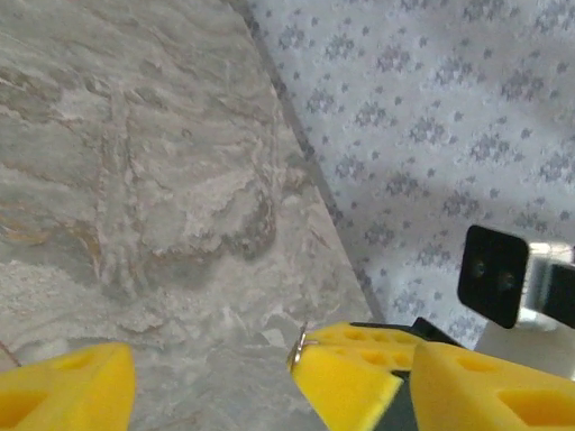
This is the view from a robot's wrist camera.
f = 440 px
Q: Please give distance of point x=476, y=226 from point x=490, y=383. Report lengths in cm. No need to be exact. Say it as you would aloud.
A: sixteen centimetres
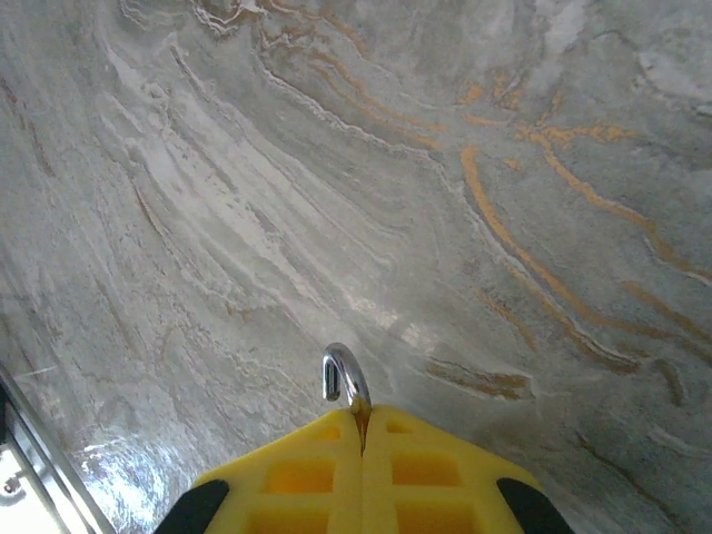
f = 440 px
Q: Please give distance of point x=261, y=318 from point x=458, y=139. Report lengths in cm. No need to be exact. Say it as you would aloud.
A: eight centimetres
